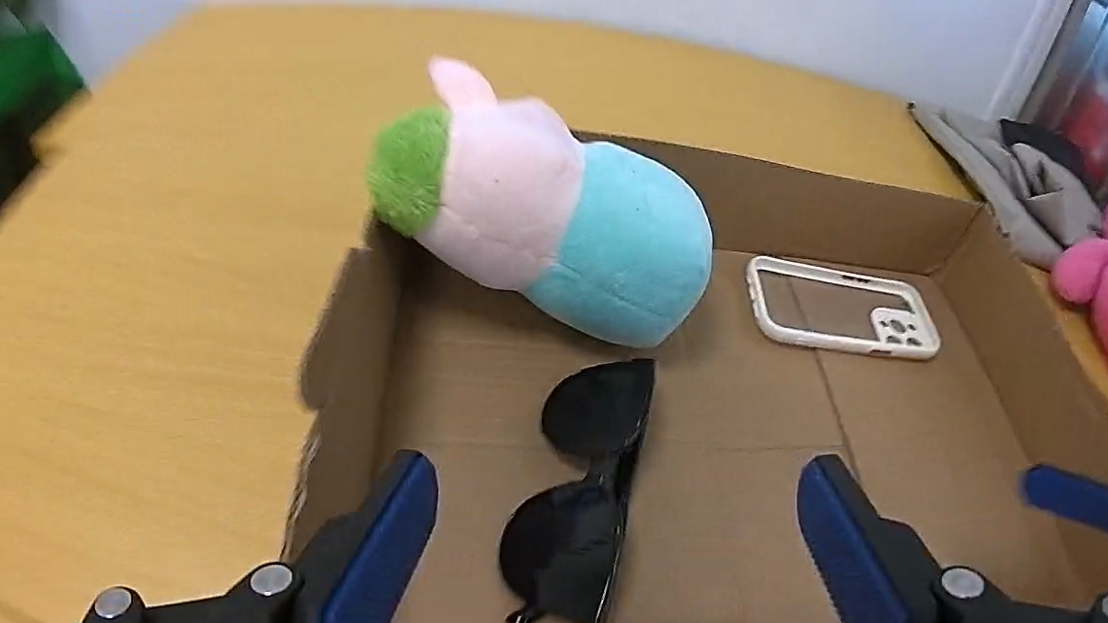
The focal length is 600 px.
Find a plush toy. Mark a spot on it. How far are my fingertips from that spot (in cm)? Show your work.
Where the fingertips would meet: at (615, 446), depth ≈ 13.1 cm
Plush toy: at (592, 232), depth ≈ 27.2 cm
Ahead = object depth - fingertip depth = 27.2 - 13.1 = 14.1 cm
Right of the fingertips ≈ -1.1 cm
Down from the fingertips ≈ -6.2 cm
Straight-line distance = sqrt(ahead^2 + right^2 + down^2) = sqrt(14.1^2 + (-1.1)^2 + (-6.2)^2) = 15.4 cm
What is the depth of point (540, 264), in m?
0.275
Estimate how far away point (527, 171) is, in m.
0.262
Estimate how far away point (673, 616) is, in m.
0.232
